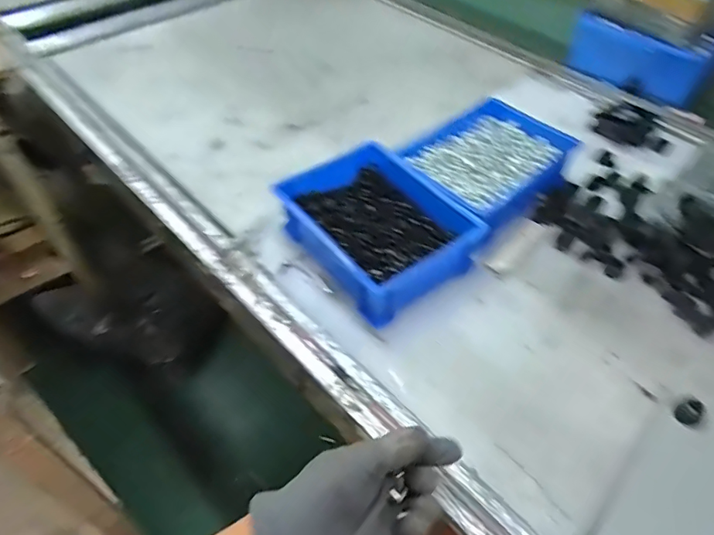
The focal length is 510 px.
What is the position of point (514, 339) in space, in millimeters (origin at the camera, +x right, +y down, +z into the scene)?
(156, 71, 499)

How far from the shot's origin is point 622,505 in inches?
15.08

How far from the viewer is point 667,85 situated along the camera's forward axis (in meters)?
0.747

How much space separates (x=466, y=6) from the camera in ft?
4.110

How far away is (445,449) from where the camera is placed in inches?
14.41

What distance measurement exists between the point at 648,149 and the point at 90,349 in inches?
51.49

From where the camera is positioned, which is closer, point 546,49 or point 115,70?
point 115,70

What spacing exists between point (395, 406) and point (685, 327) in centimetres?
30.2

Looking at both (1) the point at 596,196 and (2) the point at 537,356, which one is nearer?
(2) the point at 537,356

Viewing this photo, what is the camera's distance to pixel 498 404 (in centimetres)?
45.6

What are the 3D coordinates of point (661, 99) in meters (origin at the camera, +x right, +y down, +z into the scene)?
(0.468, -0.259, 0.761)

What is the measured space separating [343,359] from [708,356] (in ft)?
1.136

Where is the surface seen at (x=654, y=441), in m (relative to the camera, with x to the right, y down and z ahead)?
(0.249, 0.145, 0.415)

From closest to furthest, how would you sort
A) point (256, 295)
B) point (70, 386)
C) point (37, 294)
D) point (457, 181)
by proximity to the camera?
point (256, 295) < point (457, 181) < point (37, 294) < point (70, 386)

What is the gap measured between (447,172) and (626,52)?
0.411m

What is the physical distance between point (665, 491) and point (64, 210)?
1.556 m

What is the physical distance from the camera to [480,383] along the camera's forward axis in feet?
1.548

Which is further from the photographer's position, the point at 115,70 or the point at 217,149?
the point at 115,70

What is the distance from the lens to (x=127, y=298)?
1.318 metres

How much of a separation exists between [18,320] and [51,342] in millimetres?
109

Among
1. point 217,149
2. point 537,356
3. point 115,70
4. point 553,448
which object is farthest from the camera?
point 115,70

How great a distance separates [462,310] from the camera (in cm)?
52.2

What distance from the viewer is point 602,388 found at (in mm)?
456
